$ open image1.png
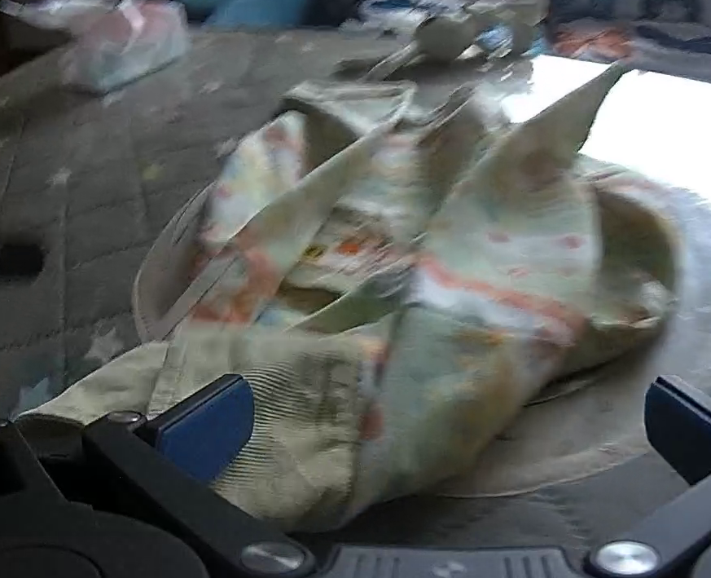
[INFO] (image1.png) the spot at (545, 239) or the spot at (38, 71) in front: The spot at (545, 239).
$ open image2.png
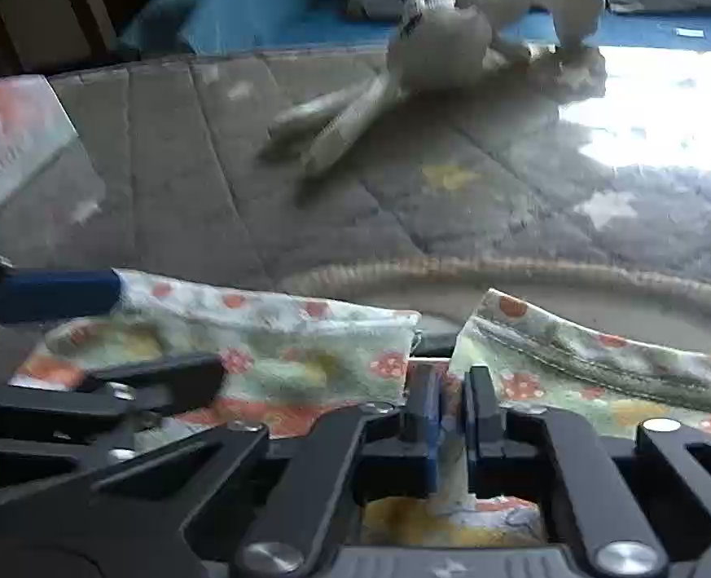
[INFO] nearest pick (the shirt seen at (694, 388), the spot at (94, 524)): The spot at (94, 524).
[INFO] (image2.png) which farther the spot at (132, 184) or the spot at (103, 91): The spot at (103, 91).
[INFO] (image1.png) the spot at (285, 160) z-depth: 33.3 cm.
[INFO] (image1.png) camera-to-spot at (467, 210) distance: 27.2 cm.
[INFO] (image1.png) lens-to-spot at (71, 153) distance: 44.3 cm.
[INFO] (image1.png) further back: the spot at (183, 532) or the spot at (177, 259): The spot at (177, 259).
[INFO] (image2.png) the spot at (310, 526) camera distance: 6.6 cm.
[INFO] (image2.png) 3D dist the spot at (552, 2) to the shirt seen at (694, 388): 24.5 cm.
